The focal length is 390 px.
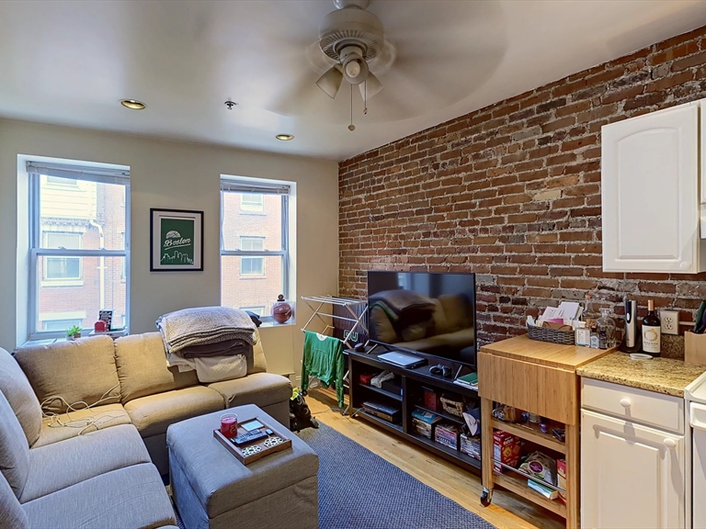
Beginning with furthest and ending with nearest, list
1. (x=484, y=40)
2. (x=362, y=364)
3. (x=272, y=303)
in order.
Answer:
(x=272, y=303) > (x=362, y=364) > (x=484, y=40)

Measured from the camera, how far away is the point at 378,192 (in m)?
3.88

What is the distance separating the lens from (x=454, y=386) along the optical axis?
2.50 m

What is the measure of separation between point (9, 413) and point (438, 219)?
2.91 meters

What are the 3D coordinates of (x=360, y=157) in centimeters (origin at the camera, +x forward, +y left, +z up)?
(411, -8, 113)

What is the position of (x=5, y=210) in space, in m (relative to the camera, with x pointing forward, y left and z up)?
(2.90, 2.63, 0.41)

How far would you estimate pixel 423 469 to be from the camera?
8.63 feet

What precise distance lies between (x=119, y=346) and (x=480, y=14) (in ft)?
10.1

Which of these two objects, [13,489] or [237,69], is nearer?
[13,489]

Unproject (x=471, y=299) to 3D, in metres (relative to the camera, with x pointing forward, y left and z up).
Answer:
(2.56, -0.77, -0.23)

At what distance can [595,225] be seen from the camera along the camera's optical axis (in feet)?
7.33

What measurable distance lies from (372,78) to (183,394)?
2.42 meters

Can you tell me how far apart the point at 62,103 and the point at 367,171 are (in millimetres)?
2553

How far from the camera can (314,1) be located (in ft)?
5.33

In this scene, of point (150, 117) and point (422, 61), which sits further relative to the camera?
point (150, 117)

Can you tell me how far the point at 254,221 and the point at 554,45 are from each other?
9.96 ft

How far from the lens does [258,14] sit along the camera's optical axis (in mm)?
1691

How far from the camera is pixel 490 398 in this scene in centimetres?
220

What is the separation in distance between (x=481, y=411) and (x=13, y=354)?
119 inches

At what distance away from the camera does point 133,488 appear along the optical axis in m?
1.70

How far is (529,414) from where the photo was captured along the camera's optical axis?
219cm

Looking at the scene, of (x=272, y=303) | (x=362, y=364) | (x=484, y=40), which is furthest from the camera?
(x=272, y=303)

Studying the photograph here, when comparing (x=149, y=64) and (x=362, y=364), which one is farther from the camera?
(x=362, y=364)
